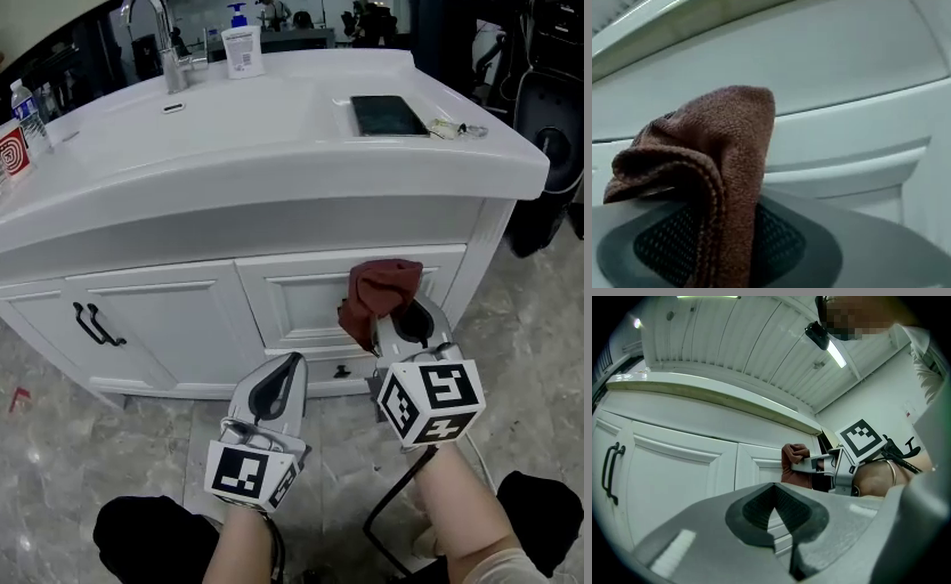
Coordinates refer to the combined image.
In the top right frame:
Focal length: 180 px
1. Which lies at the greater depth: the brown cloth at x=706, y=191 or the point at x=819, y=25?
Farther: the point at x=819, y=25
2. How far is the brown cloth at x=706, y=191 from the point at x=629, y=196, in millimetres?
I get 42 millimetres.
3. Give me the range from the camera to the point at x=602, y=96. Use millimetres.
179 millimetres from the camera.
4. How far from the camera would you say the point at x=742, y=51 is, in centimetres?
Approximately 13.2 centimetres.
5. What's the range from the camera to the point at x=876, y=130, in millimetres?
104 millimetres from the camera.
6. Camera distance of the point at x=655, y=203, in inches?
Approximately 2.9 inches.
